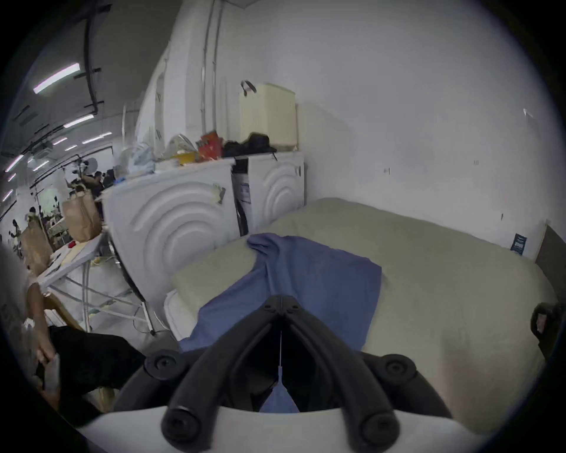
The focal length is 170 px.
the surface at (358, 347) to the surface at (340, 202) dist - 951 millimetres
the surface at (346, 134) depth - 1008 millimetres
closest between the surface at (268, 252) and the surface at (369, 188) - The surface at (268, 252)
